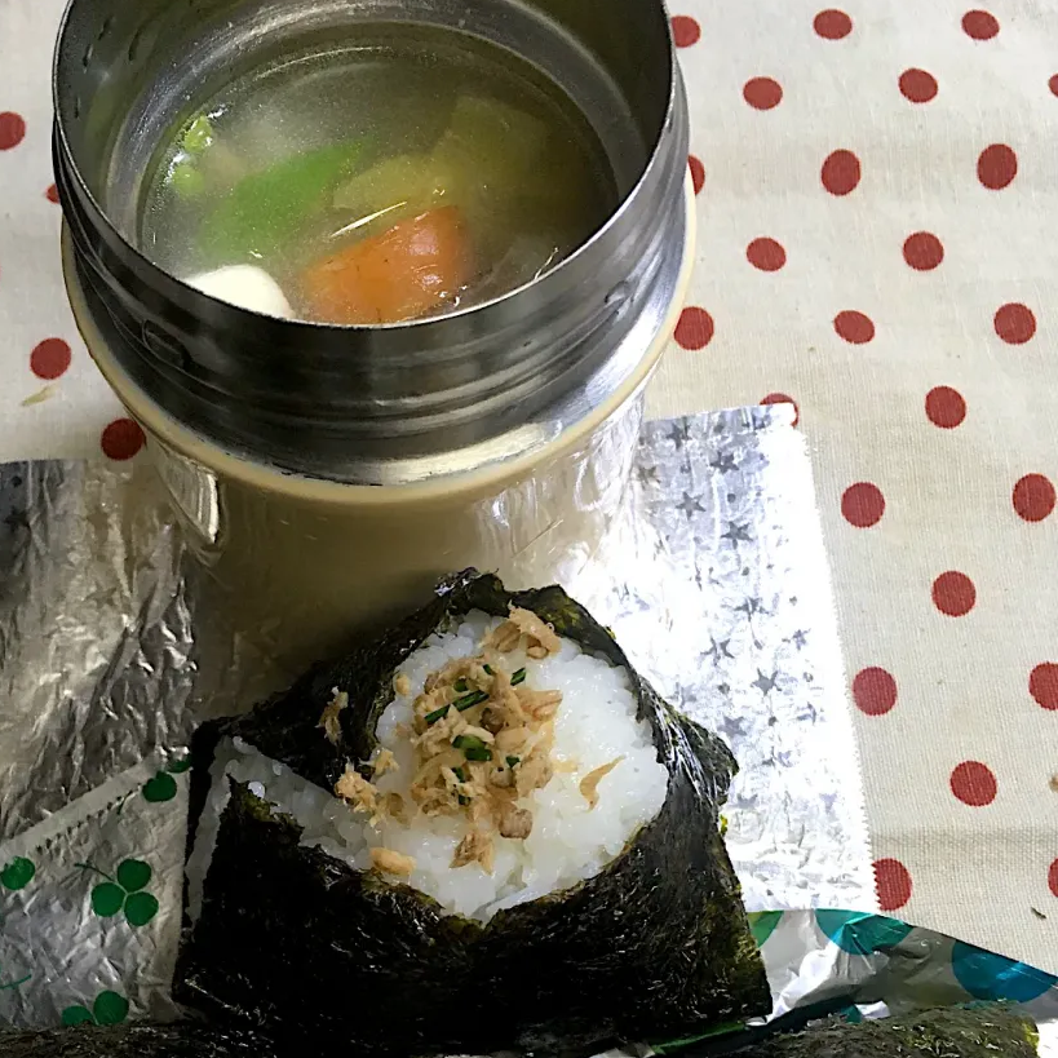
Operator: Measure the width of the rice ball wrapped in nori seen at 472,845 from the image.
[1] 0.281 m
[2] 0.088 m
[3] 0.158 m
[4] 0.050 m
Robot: [2]
